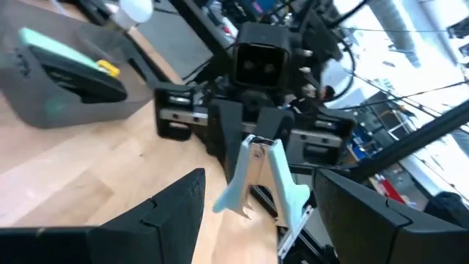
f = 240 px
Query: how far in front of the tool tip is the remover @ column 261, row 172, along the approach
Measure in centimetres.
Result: approximately 1.6 cm
